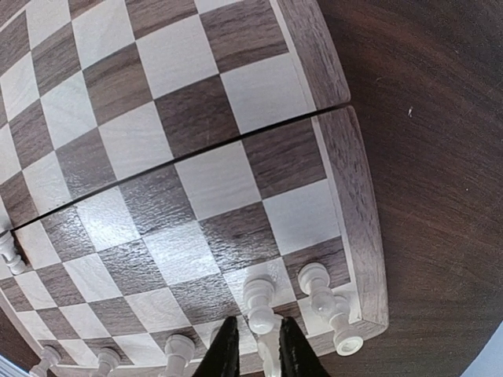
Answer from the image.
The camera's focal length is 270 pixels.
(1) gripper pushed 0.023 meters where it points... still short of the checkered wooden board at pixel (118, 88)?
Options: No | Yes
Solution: Yes
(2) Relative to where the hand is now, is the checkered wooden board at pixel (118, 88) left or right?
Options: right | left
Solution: left
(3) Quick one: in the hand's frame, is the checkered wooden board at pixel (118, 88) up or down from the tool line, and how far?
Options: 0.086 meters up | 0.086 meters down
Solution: 0.086 meters up
